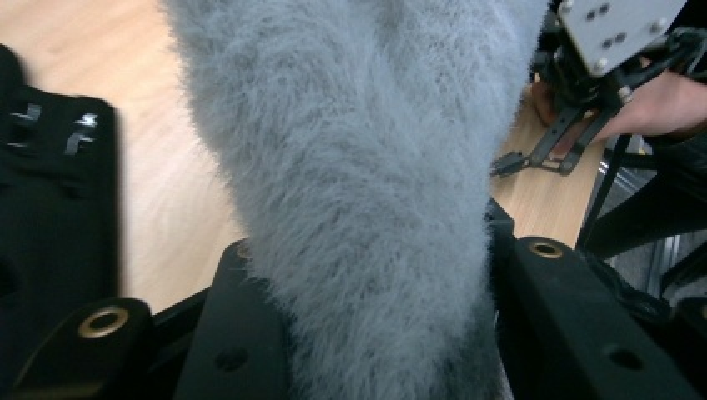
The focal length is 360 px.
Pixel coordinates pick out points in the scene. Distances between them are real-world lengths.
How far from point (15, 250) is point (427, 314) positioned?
0.762 feet

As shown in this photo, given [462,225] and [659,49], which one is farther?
[659,49]

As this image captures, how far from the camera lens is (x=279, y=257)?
0.065 m

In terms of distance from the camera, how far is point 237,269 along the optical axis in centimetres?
7.3

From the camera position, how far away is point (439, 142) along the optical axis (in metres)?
0.069

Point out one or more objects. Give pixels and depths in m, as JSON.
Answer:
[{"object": "mitten", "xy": [359, 185], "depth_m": 0.063}]

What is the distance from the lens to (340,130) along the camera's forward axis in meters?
0.063

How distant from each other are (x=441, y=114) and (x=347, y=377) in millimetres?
50

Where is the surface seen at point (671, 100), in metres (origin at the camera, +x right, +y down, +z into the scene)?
(0.248, -0.078, 0.280)

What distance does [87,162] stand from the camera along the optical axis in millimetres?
221

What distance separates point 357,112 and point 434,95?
16 millimetres

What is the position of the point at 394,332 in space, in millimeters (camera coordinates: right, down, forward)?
(7, 23, 62)

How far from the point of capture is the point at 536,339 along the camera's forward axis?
62 mm

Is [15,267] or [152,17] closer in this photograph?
[15,267]

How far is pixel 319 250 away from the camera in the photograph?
0.206ft

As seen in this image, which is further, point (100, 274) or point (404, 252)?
point (100, 274)

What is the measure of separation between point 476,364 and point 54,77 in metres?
0.310

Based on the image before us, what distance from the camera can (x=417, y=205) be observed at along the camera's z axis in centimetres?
6.6
